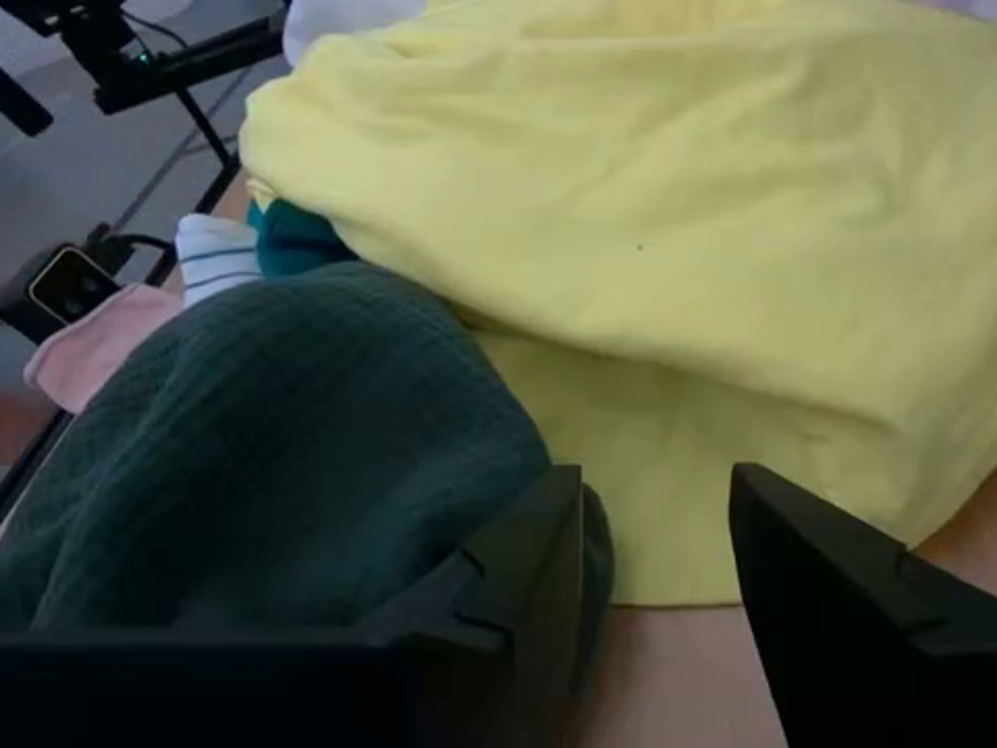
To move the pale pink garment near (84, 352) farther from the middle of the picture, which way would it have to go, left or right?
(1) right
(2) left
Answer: 2
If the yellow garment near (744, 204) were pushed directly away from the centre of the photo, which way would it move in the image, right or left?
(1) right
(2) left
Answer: 1
